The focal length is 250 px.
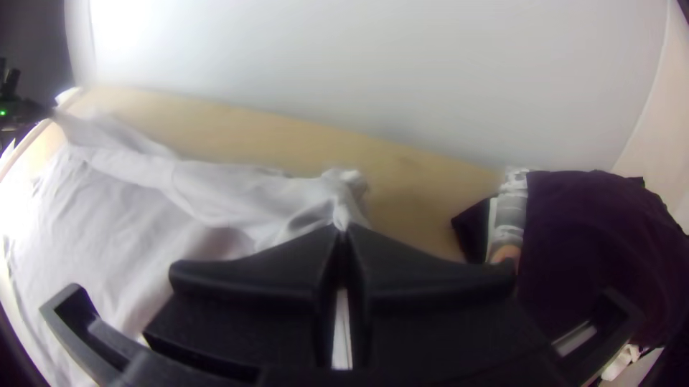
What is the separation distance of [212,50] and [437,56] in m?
0.445

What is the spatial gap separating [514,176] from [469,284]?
10.12 inches

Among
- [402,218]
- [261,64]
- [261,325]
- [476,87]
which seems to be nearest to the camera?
[261,325]

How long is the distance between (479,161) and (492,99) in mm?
137

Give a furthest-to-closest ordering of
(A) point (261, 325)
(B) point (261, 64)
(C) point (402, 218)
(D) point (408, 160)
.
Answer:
(B) point (261, 64) > (D) point (408, 160) > (C) point (402, 218) > (A) point (261, 325)

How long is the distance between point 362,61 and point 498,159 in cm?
33.4

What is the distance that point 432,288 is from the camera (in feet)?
0.117

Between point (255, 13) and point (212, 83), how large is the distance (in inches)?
7.85

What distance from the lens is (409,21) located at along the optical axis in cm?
33.4

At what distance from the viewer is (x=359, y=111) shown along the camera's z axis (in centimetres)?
44.9

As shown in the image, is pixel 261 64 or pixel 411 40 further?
pixel 261 64

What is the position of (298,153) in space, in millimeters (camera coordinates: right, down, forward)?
(-58, -13, 307)

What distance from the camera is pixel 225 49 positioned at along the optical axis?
1.391 feet

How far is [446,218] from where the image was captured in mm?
256

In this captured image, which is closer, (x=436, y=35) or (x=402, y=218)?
(x=402, y=218)

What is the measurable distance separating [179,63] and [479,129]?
68.6 cm

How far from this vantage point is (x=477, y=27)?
31.0cm

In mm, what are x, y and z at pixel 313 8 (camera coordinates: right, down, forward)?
(-52, -259, 349)

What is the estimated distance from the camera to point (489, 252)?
17.5 centimetres

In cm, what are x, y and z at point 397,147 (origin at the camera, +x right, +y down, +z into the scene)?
(7.4, -2.4, 34.6)

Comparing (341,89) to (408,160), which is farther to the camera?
(341,89)

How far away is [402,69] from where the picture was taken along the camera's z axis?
0.387 metres

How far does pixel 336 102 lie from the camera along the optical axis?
0.448 meters
